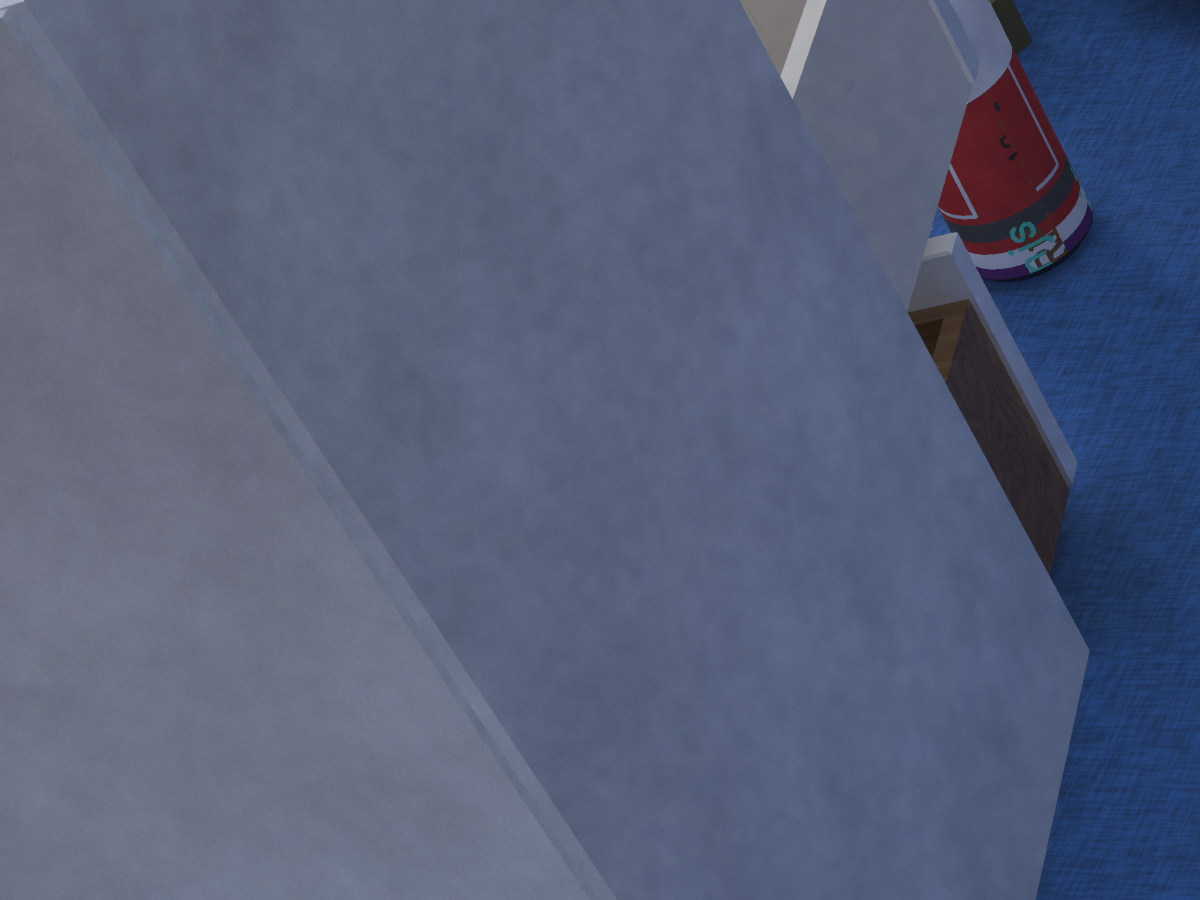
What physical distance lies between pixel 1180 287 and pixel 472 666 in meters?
0.570

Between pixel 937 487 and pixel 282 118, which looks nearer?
pixel 282 118

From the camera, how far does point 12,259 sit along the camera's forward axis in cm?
92.4

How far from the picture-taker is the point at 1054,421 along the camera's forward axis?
1.405m

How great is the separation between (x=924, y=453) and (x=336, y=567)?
1.115ft

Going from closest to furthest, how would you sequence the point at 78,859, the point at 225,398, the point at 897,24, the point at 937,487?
the point at 225,398, the point at 78,859, the point at 937,487, the point at 897,24

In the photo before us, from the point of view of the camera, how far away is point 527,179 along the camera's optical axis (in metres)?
1.064

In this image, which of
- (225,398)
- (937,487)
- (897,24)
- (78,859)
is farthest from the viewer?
(897,24)

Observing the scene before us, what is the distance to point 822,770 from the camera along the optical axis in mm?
1153

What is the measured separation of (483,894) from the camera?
103.8 cm

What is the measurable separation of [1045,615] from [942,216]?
1.035 ft

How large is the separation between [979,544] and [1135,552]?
11.4 cm

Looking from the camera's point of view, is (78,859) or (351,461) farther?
(78,859)

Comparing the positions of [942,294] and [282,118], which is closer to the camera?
[282,118]

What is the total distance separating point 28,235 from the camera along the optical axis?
0.918m

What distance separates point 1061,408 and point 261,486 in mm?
570

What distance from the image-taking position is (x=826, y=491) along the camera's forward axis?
3.912ft

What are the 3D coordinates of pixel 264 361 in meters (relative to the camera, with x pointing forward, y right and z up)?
(0.933, -0.079, 0.021)

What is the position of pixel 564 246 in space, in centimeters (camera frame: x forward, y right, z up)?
(107.5, -1.0, 5.5)

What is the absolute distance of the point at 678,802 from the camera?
107.2 cm

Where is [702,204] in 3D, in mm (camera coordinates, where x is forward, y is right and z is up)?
(1155, 30, 72)

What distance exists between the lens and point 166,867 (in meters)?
1.063

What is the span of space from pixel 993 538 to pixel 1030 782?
0.264ft
